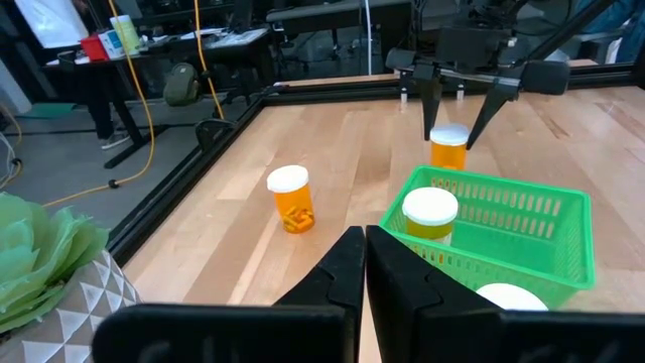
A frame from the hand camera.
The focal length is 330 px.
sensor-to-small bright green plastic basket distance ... 319 millimetres
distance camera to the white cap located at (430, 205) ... 279 millimetres
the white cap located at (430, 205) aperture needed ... 45 millimetres
